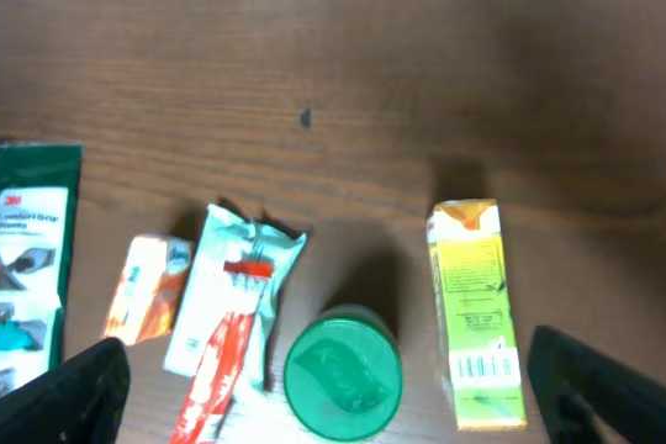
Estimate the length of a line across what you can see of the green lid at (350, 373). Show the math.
Real span ≈ 6.2 cm
Edge pixels: (284, 373), (401, 373)
Apparent span = 401 - 284 = 117 px
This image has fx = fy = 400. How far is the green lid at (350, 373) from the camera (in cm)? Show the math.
Distance from the camera = focal length · real span / apparent span = 400 · 6.2 / 117 = 21.2 cm
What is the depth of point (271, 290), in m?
0.28
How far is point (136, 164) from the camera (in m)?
0.34
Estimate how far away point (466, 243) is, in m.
0.24
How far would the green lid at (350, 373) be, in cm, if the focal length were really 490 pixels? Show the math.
Distance from the camera = focal length · real span / apparent span = 490 · 6.2 / 117 = 26.0 cm
